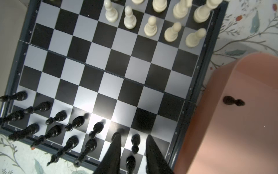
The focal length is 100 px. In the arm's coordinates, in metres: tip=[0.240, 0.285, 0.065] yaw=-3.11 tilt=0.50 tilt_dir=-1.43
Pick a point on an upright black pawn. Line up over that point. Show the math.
Upright black pawn: at (135, 144)
Going straight down, the gripper lands at: (134, 126)
Offset right in the image ~ 0.002 m
Offset up in the image ~ -0.015 m
Image right, in the arm's axes = (cos(yaw), sin(yaw)) = (cos(-3.11), sin(-3.11)) = (-1.000, -0.032)
Image up, in the arm's axes = (-sin(yaw), cos(yaw)) = (0.032, -1.000)
Move = offset right * image right + offset up * image up = 0.002 * (-1.000, -0.032) + (-0.015) * (0.032, -1.000) = (-0.002, 0.015) m
New position = tip + move = (0.240, 0.285) + (-0.002, 0.015) = (0.238, 0.300) m
Length of the move = sqrt((-0.002)**2 + 0.015**2) = 0.015 m
Lined up before the move (within 0.02 m)? 0.015 < 0.02, so yes
